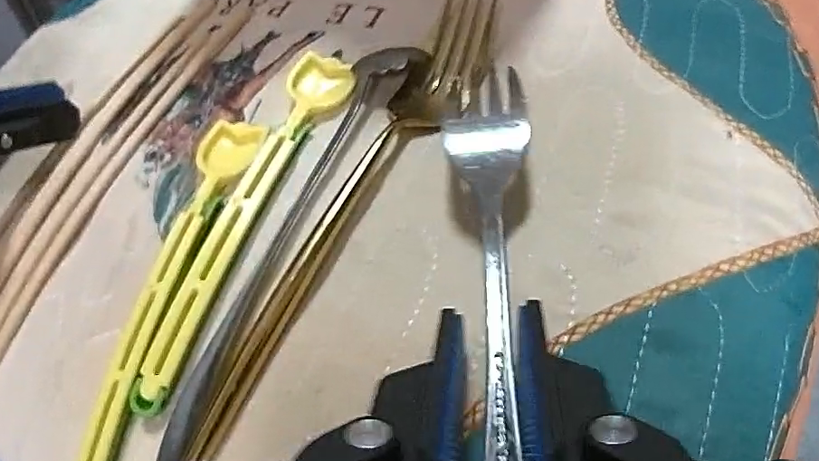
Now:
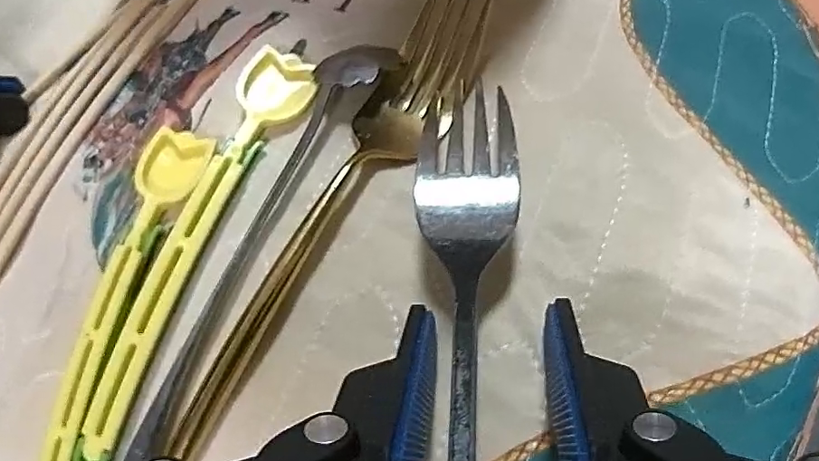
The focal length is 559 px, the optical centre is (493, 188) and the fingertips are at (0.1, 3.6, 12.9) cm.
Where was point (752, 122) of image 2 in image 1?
[727, 77]
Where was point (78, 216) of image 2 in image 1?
[140, 199]
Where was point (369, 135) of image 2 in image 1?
[403, 111]
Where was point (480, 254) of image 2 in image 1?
[502, 173]
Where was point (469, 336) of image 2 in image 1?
[498, 246]
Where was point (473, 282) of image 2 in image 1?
[498, 196]
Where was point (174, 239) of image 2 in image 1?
[234, 201]
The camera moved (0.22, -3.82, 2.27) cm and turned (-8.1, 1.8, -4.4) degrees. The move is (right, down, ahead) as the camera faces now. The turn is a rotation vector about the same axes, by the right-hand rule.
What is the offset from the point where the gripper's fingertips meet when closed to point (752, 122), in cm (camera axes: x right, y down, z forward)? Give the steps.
Same point in image 1: (727, 77)
Lens distortion: significant, but it mostly cancels in the depth
With the camera's turn undone = (727, 77) rotated by (8.1, -1.8, 4.4) degrees = (726, 12)
Parallax in y = 12 - 122 = -110 px
Pixels from centre = 12 - 188 = -176 px
Depth = (focal length * move down - pixels from centre * move ahead) / parallax = (559 * (-3.82) - (-176) * 2.27) / (-110) = (-2135.38 - (-399.52)) / (-110) = -1735.86 / (-110) = 15.8 cm
Right of the camera ≈ 8.0 cm
Down from the camera ≈ -2.0 cm
Offset = (right, down, depth) - fingertips = (8.0, -2.0, 15.8) - (0.1, 3.6, 12.9) = (7.9, -5.6, 2.9) cm
Would the fingertips close on that exact spot? no
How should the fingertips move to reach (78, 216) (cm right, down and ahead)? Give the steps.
Same point in image 1: (140, 199)
Lens distortion: too large to triangulate
Depth ≈ 14.3 cm
Right of the camera ≈ -13.3 cm
Down from the camera ≈ 0.9 cm
Offset = (right, down, depth) - fingertips = (-13.3, 0.9, 14.3) - (0.1, 3.6, 12.9) = (-13.4, -2.7, 1.4) cm
Would the fingertips close on that exact spot? no
